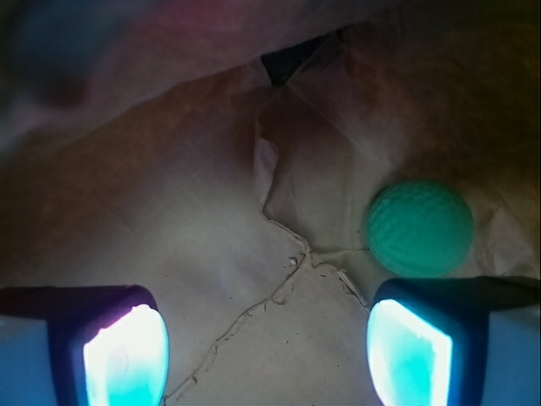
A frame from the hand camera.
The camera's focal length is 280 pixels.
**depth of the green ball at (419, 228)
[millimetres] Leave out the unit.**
97

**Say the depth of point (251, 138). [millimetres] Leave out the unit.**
130

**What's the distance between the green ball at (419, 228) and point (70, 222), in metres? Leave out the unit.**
0.132

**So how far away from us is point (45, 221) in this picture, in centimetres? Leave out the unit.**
10.0

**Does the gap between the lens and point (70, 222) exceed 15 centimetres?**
no

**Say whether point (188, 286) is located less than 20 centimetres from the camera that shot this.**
yes

